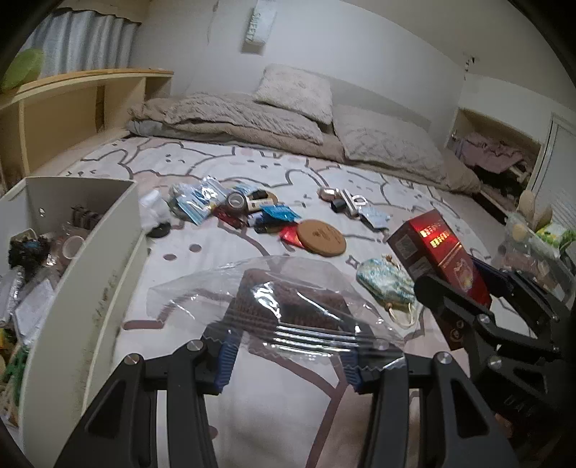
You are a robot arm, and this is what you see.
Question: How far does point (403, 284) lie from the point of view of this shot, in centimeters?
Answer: about 30.1 centimetres

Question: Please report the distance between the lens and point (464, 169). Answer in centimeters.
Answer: about 100.4 centimetres

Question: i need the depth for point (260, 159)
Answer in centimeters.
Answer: about 70.5 centimetres

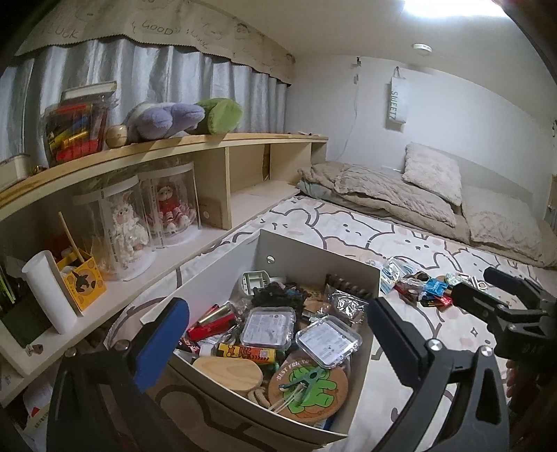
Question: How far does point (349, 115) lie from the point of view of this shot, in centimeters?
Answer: about 119.3 centimetres

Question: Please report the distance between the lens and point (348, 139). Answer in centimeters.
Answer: about 126.9 centimetres

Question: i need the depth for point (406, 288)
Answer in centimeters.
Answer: about 44.8 centimetres

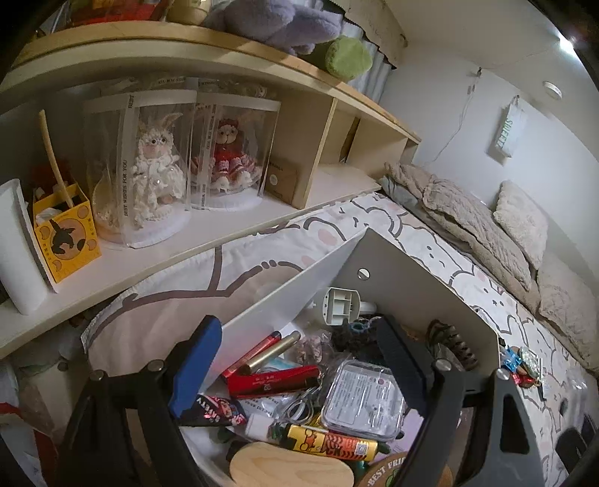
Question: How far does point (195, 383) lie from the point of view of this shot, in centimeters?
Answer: about 7.3 centimetres

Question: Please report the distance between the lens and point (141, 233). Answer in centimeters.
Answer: about 27.4 centimetres

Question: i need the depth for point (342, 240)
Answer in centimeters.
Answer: about 48.0 centimetres

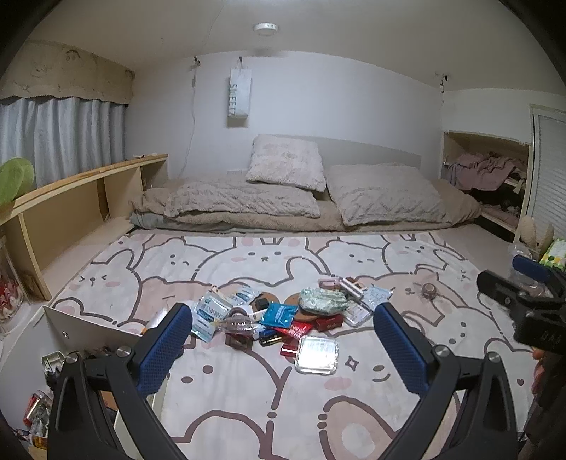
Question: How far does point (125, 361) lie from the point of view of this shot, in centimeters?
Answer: about 5.5 centimetres

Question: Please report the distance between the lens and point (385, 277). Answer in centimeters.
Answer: about 60.0 centimetres

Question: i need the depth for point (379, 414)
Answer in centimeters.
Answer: about 23.1 centimetres

